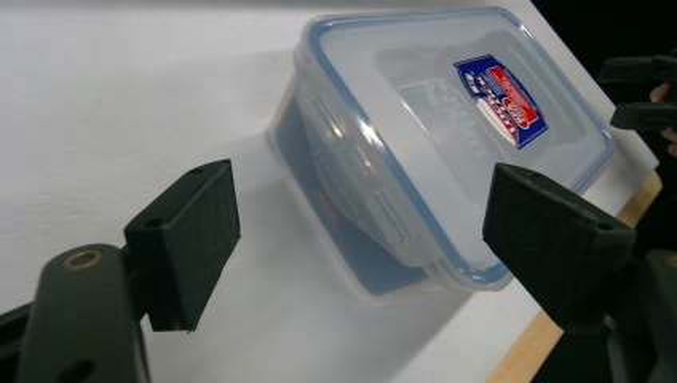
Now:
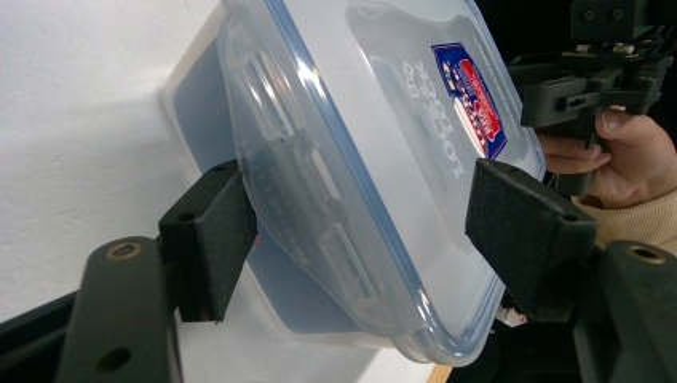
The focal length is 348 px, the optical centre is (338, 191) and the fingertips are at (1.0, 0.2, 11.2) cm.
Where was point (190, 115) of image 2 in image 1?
[286, 143]
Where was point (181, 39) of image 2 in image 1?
[276, 95]
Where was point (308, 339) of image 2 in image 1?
[387, 297]
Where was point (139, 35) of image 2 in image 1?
[250, 98]
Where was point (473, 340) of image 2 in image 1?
[498, 273]
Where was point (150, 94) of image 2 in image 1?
[261, 133]
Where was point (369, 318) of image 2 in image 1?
[405, 254]
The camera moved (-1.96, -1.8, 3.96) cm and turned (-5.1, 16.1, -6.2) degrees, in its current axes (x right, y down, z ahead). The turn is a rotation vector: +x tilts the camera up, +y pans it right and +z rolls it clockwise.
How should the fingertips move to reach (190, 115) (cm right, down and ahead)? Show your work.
In image 1: (286, 143)
Lens distortion: small
Corrected for the turn = (286, 143) rotated by (5.1, -16.1, 6.2) degrees = (185, 94)
Disparity in y = 94 - 115 = -21 px
Pixels from centre = 94 - 191 = -97 px
Depth = (focal length · move down - pixels from centre · move ahead) / disparity = (348 · (-1.8) - (-97) · 3.96) / (-21) = (-626.4 - (-384.12)) / (-21) = -242.28 / (-21) = 11.5 cm
Right of the camera = (x - centre x) · depth / focal length = (190 - 338) · 11.5 / 348 = -4.9 cm
Down from the camera = (y - centre y) · depth / focal length = (115 - 191) · 11.5 / 348 = -2.5 cm
Offset = (right, down, depth) - fingertips = (-4.9, -2.5, 11.5) - (1.0, 0.2, 11.2) = (-5.9, -2.7, 0.3) cm
Would closing now pinch that exact spot? no
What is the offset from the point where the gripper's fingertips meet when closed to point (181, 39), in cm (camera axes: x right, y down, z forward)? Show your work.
In image 1: (276, 95)
Lens distortion: small
Corrected for the turn = (276, 95) rotated by (5.1, -16.1, 6.2) degrees = (178, 37)
Disparity in x = 178 - 181 = -3 px, too small to triangulate
Depth by eye ≈ 13.8 cm
Right of the camera = (x - centre x) · depth / focal length = (181 - 338) · 13.8 / 348 = -6.2 cm
Down from the camera = (y - centre y) · depth / focal length = (39 - 191) · 13.8 / 348 = -6.0 cm
Offset = (right, down, depth) - fingertips = (-6.2, -6.0, 13.8) - (1.0, 0.2, 11.2) = (-7.2, -6.2, 2.6) cm
Would closing now pinch that exact spot? no
